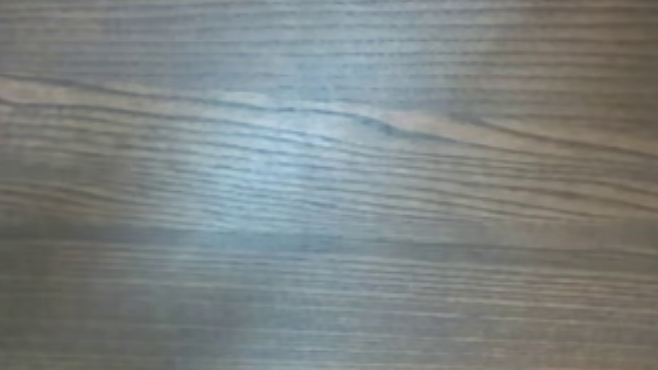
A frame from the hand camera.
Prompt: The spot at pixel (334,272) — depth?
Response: About 39.1 cm.

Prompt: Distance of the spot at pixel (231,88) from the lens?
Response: About 38.2 cm.

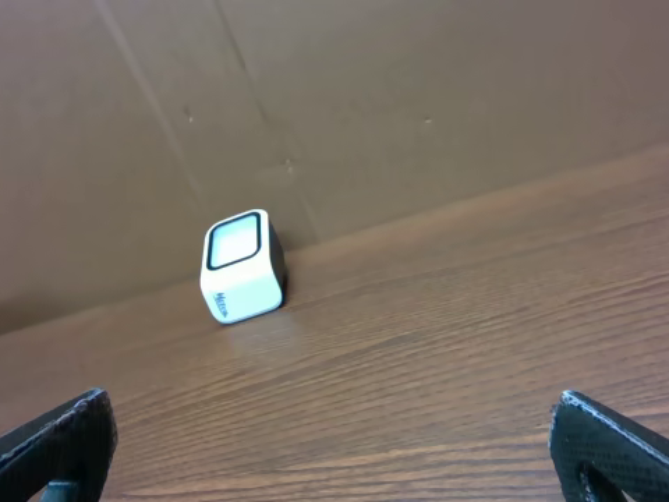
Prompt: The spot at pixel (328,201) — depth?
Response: About 64.0 cm.

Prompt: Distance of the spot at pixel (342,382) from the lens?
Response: About 38.1 cm.

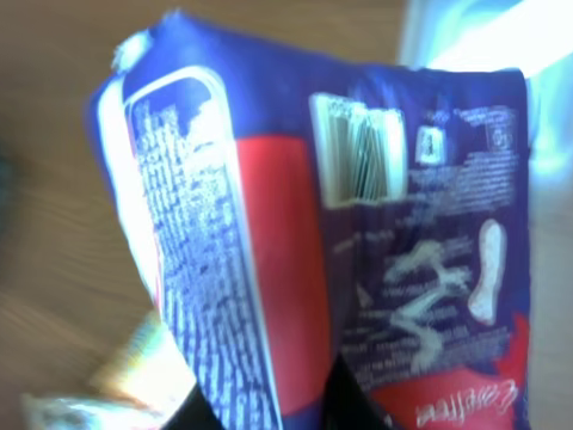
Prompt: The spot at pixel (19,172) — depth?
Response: About 40.9 cm.

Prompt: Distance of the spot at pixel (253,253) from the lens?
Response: About 6.3 cm.

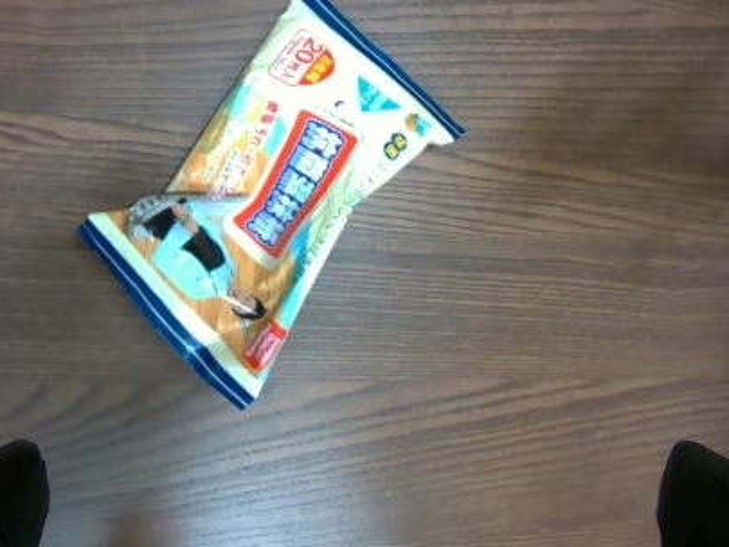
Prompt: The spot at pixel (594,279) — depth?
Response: About 45.0 cm.

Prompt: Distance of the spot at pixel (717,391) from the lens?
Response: About 49.2 cm.

